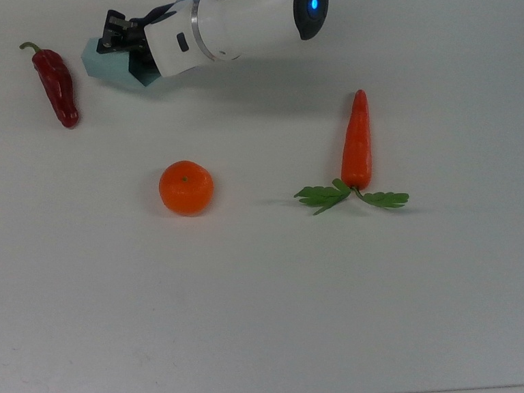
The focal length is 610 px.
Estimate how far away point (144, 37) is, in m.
0.769
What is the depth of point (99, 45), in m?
0.864
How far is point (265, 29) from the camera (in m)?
0.640
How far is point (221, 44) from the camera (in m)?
0.693
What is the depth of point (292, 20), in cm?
62.3
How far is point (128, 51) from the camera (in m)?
0.850
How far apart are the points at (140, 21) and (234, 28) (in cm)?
16.5
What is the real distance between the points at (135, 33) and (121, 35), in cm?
5.2
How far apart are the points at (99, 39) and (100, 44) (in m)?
0.009
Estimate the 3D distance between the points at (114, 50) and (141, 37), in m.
0.092
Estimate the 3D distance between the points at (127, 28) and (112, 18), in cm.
2.3
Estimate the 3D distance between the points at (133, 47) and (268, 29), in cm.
24.3
